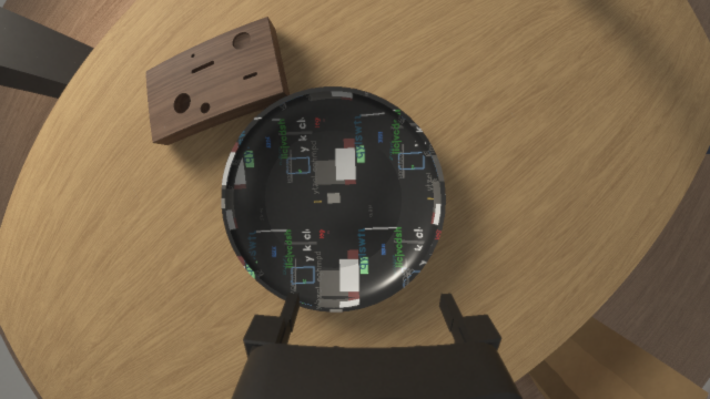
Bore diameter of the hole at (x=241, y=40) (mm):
21 mm
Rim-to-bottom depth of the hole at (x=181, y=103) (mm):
17 mm
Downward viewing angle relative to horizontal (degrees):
86°
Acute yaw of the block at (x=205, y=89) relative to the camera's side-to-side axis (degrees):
14°
